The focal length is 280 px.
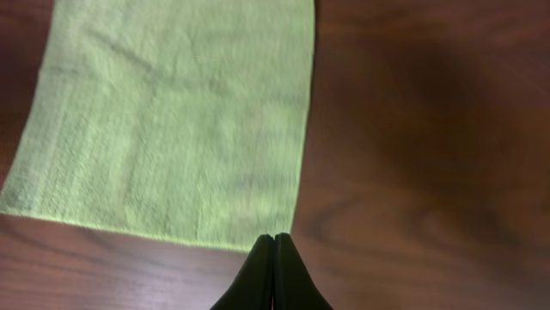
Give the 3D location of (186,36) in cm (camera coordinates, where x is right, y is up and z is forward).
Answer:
(-9.8, 13.3, 31.6)

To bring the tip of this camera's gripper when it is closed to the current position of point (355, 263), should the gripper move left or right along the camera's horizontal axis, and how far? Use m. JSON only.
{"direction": "right", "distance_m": 0.080}

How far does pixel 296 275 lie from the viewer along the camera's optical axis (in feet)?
0.21

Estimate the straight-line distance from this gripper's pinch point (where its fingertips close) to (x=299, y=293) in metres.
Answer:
0.04

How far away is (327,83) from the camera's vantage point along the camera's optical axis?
29.9 centimetres

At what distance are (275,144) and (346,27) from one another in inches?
6.13

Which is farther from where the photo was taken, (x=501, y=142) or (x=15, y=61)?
(x=15, y=61)

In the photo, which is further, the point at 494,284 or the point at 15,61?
the point at 15,61

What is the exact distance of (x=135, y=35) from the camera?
31.8 cm

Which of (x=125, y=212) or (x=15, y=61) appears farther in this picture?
(x=15, y=61)

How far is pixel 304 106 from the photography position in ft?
0.97

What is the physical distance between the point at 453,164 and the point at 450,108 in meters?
0.06

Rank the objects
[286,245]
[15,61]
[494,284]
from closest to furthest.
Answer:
[286,245], [494,284], [15,61]

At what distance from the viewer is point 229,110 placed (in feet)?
0.98

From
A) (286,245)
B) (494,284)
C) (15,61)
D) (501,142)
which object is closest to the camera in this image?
(286,245)

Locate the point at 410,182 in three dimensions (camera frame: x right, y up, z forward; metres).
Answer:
(0.138, -0.029, 0.277)

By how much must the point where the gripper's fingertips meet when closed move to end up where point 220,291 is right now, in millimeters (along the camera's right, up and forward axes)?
(-50, -97, 171)

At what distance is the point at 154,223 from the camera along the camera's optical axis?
0.915ft

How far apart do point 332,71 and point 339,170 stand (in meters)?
0.11

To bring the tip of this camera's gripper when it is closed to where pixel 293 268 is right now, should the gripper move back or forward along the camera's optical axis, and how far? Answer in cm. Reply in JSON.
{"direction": "back", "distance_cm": 2.6}

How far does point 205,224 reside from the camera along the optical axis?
0.28 meters

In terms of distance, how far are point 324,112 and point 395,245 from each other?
0.15m

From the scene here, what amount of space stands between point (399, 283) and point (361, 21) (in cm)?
27.5

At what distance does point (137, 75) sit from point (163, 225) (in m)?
0.17

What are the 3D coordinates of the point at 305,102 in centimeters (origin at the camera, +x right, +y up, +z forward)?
(3.5, 5.4, 29.6)

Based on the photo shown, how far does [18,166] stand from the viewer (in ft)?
0.97

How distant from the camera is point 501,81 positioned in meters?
0.29
